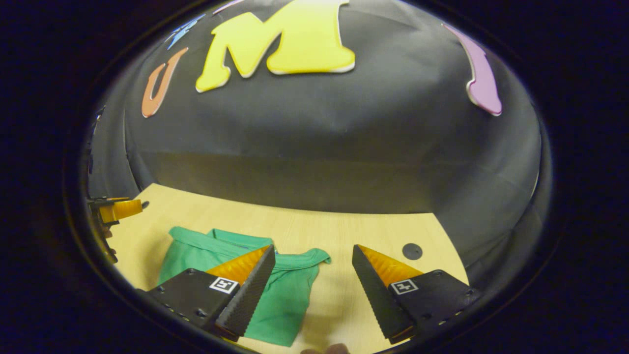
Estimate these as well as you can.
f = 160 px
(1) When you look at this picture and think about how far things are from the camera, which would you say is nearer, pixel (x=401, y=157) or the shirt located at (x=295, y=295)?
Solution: The shirt located at (x=295, y=295)
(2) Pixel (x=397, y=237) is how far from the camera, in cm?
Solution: 31.0 cm
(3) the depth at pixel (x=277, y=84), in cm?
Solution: 21.1 cm
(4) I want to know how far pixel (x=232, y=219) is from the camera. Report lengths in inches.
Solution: 13.5 in
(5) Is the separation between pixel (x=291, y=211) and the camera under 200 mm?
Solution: No
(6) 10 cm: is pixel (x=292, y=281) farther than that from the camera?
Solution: Yes
